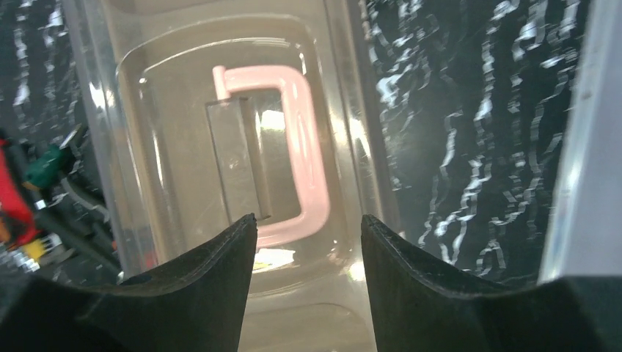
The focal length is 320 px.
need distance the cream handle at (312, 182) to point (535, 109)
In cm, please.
About 35.8 centimeters.
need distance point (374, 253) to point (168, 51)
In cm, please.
About 17.7 centimeters.
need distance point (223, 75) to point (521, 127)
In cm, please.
About 38.3 centimeters.
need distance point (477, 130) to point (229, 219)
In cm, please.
About 34.3 centimeters.
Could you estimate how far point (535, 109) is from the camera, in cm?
About 40.2 centimeters.
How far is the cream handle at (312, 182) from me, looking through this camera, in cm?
About 20.4 centimeters.
